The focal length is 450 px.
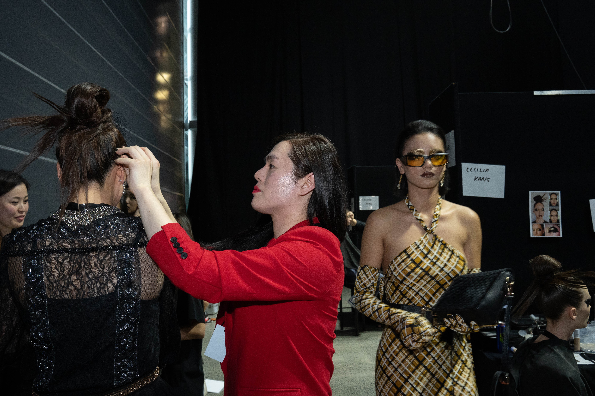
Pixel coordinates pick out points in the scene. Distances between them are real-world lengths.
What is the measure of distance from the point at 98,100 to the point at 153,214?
426 millimetres

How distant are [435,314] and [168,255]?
0.93 meters

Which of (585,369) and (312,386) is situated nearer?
(312,386)

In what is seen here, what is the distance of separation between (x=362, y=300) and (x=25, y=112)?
1.81 meters

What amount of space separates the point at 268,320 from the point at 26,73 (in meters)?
1.79

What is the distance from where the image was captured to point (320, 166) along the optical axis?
1.36 metres

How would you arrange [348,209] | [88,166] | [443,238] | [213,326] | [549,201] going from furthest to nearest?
[213,326], [549,201], [443,238], [348,209], [88,166]

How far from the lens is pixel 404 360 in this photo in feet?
6.06

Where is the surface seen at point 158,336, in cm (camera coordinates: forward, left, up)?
(129, 40, -40)

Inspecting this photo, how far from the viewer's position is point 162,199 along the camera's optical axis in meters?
1.20

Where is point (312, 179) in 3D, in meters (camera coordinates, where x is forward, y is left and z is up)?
(1.36, -0.05, 0.06)

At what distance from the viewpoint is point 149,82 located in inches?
192

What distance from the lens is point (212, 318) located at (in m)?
6.70

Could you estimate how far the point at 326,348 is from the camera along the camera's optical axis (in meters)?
1.26

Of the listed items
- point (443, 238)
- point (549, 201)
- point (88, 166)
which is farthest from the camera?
point (549, 201)

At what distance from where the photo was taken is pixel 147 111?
15.6 ft

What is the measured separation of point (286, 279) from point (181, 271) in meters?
0.25

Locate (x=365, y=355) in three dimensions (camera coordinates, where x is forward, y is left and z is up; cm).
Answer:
(498, -75, -173)

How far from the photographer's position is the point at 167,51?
6.09m

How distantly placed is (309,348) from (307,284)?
8.3 inches

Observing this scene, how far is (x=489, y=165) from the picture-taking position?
2643 mm

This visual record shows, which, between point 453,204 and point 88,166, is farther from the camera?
point 453,204

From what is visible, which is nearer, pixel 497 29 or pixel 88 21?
pixel 88 21
